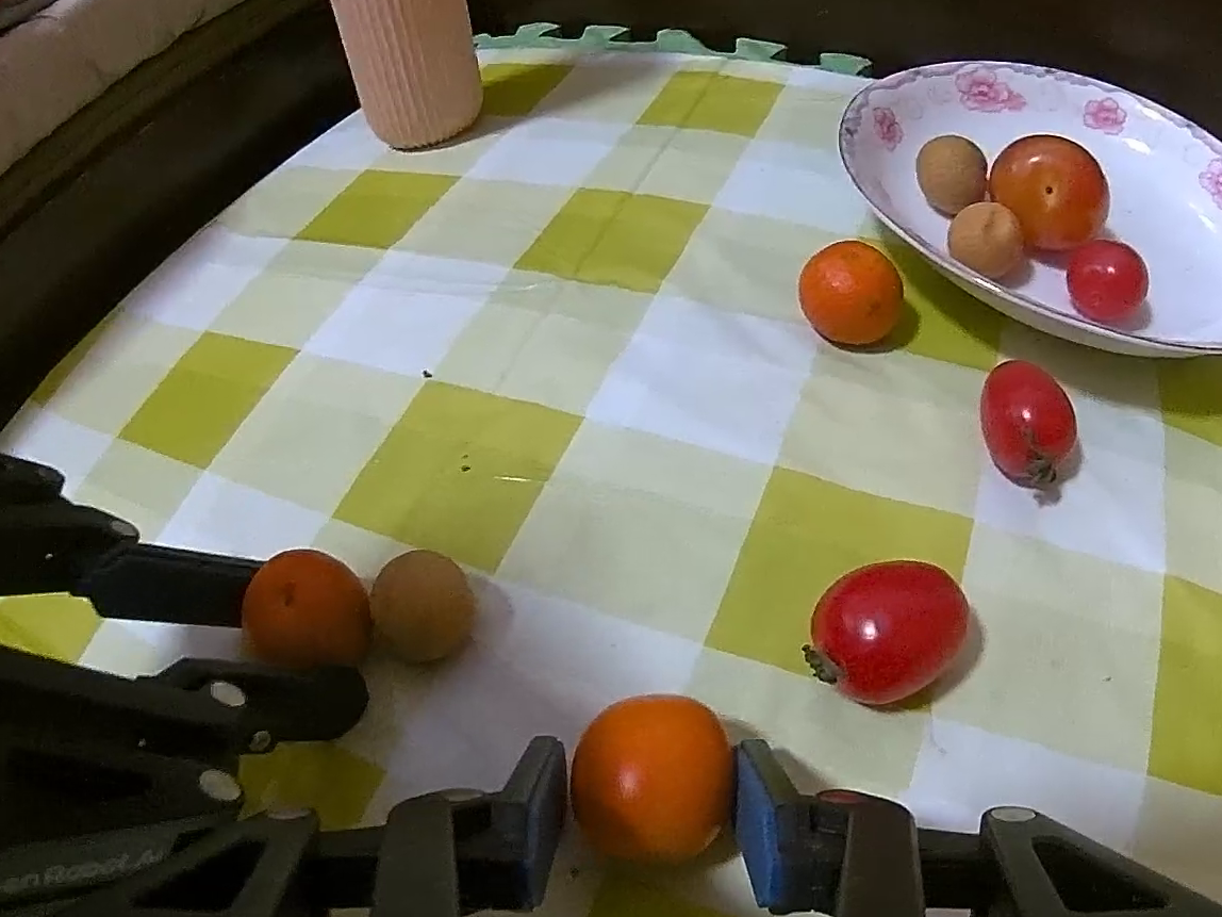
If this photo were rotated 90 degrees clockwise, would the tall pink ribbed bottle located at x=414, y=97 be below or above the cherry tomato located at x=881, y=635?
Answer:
above
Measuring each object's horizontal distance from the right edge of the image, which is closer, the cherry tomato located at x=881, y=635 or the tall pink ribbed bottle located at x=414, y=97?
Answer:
the cherry tomato
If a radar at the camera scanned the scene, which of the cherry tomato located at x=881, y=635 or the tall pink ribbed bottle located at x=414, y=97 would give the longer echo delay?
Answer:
the tall pink ribbed bottle
